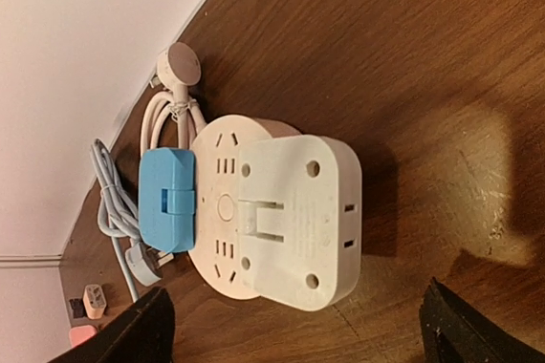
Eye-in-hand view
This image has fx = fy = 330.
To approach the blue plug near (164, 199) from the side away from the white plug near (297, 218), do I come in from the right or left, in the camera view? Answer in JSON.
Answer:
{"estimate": "left"}
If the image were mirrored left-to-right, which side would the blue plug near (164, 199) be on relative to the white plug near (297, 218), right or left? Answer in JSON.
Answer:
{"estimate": "right"}
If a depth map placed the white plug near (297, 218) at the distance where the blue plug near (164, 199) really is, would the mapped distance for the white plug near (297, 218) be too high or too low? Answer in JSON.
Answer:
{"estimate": "too high"}
